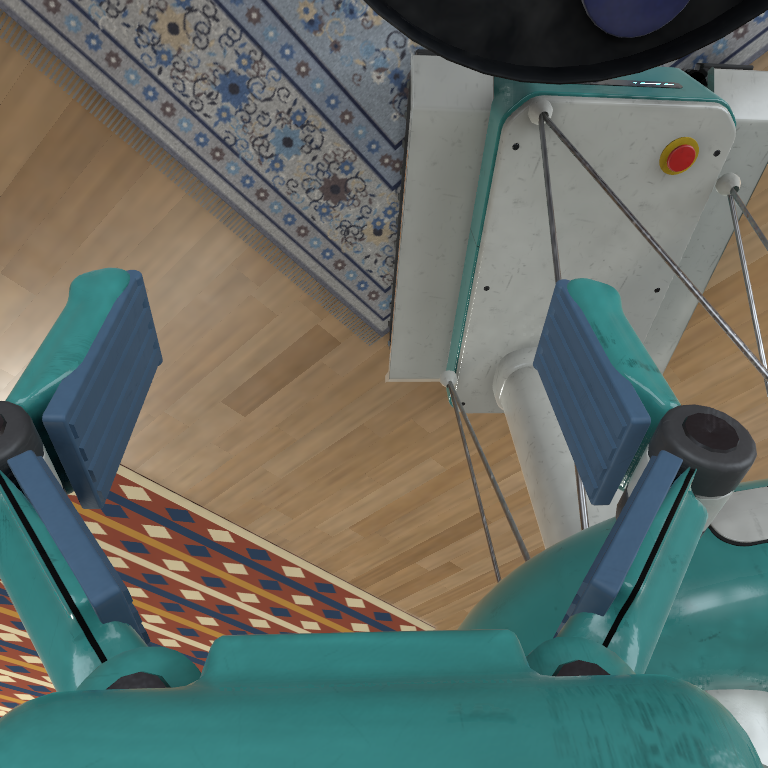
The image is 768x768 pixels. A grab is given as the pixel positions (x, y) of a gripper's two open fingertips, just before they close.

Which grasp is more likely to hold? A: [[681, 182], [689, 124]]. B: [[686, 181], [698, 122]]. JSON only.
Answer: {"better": "A", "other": "slips"}

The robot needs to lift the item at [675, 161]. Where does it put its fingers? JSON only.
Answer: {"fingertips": [[660, 173], [698, 137]]}

